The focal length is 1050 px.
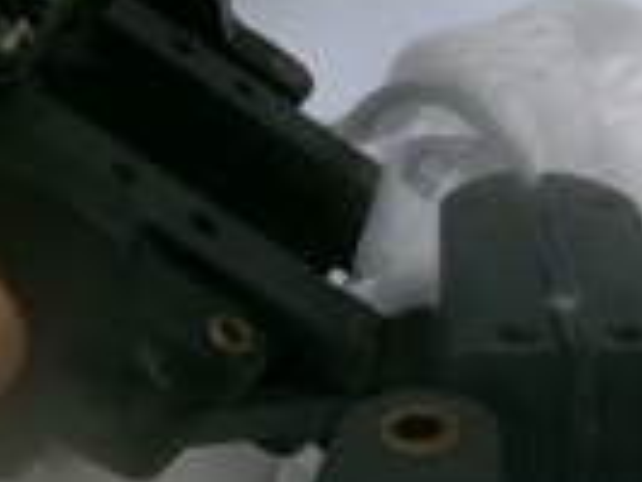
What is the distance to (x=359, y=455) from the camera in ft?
0.284

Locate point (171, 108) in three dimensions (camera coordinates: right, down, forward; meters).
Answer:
(-0.020, -0.018, 0.148)

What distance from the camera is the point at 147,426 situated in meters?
0.100

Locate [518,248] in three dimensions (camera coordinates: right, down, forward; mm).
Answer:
(23, 1, 119)

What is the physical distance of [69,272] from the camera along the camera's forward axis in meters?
0.093

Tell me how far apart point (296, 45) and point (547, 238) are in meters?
0.221

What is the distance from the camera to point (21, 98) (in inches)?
3.83

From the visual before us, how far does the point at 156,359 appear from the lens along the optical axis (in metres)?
0.096

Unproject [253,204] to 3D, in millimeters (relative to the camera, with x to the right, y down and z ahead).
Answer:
(-10, -6, 162)

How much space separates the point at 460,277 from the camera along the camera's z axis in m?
0.113

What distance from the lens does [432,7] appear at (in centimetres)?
32.6

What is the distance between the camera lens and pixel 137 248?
0.097m

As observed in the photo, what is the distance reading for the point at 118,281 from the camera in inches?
3.67
